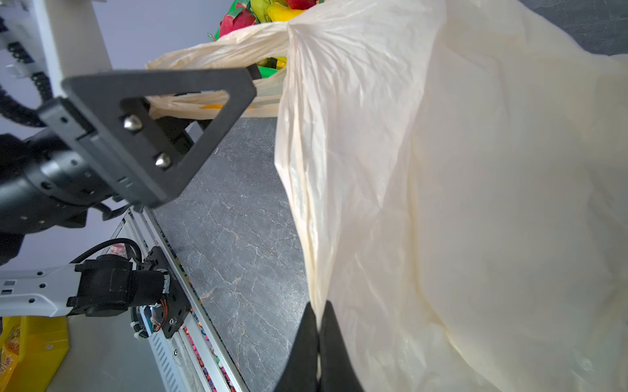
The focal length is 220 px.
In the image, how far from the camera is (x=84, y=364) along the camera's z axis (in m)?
0.522

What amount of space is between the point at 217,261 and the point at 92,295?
176mm

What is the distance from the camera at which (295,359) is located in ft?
0.207

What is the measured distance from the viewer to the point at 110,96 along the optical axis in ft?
0.325

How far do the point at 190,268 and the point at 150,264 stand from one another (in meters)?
0.119

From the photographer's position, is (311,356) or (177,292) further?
(177,292)

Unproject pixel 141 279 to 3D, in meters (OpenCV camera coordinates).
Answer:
(-0.327, 0.158, 0.407)

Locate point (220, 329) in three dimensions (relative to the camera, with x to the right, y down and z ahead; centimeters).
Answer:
(-16.7, 22.6, 37.8)

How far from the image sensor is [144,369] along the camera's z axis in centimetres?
43.1

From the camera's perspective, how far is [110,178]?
11.8 cm

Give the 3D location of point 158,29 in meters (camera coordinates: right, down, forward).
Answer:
(-0.379, -0.354, 0.522)

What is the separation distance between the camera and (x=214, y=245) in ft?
1.455

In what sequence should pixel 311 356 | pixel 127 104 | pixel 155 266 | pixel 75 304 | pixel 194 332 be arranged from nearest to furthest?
pixel 311 356, pixel 127 104, pixel 75 304, pixel 194 332, pixel 155 266

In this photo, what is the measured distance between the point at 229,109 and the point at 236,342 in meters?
0.371

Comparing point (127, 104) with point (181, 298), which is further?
point (181, 298)

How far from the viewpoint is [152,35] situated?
0.519 m

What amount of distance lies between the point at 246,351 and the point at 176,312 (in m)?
0.182

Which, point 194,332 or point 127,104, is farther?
point 194,332

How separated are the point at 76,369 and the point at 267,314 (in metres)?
0.580

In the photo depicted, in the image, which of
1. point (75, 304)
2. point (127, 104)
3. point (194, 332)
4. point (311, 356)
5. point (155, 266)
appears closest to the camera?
point (311, 356)

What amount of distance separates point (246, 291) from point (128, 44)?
0.572m

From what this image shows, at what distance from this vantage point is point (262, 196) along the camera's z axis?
1.385 feet

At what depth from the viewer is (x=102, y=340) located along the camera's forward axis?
518 millimetres
